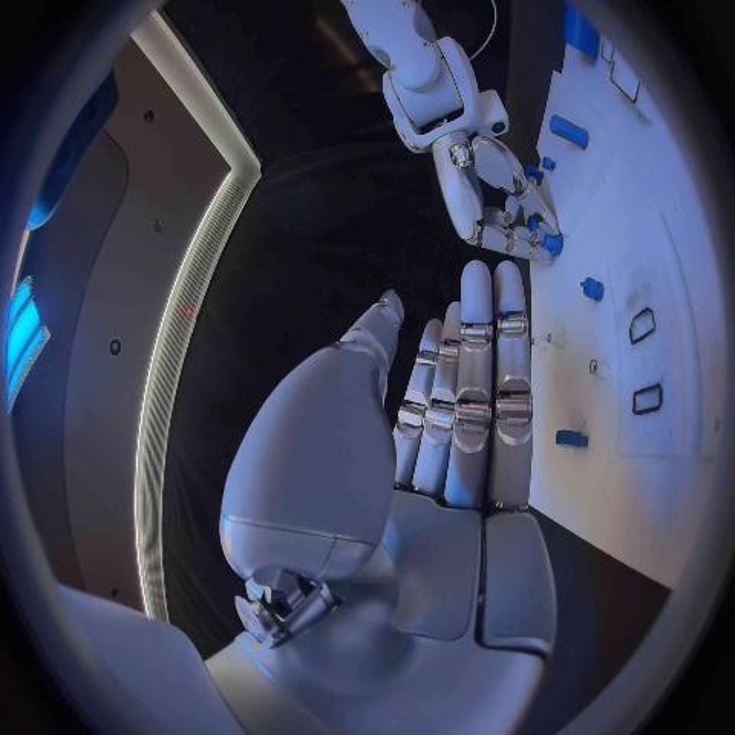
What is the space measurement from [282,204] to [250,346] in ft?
2.023

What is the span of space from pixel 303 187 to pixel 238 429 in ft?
3.250

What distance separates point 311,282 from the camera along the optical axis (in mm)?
802

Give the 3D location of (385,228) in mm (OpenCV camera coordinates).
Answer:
(63, -464, 775)

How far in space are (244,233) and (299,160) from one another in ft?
1.537

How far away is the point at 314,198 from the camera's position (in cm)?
85.8

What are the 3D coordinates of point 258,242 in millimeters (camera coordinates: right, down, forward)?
(-567, -519, 890)

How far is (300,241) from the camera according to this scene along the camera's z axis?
83.8 cm

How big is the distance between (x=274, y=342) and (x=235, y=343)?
238 mm

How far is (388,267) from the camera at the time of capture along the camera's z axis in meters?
0.752

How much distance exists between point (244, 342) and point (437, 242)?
2.901 feet

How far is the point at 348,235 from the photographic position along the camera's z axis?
0.800m

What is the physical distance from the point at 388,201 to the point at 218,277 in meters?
0.944

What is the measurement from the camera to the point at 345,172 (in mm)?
847

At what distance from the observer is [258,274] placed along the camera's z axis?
86.2cm

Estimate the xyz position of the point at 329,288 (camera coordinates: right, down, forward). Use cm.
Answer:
(-15.6, -25.7, 78.4)

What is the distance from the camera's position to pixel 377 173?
0.814m

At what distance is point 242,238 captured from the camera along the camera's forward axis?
92.0cm
